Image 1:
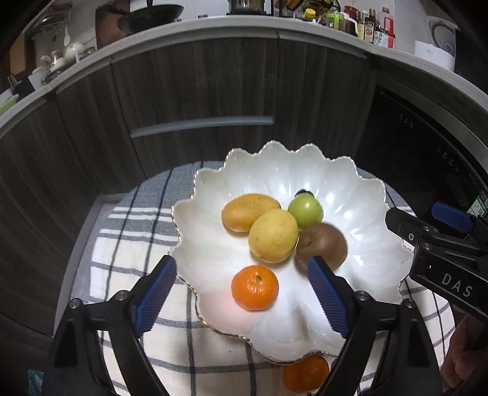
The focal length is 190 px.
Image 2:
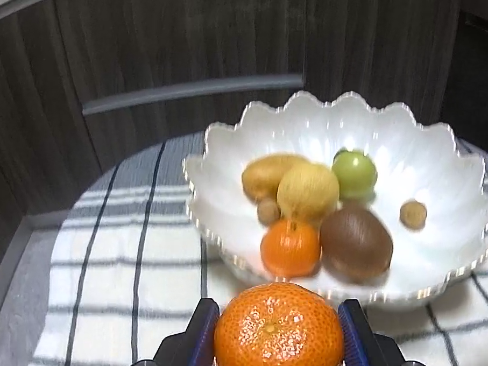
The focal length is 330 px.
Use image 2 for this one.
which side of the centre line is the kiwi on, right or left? right
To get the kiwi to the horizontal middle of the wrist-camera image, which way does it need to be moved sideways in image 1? left
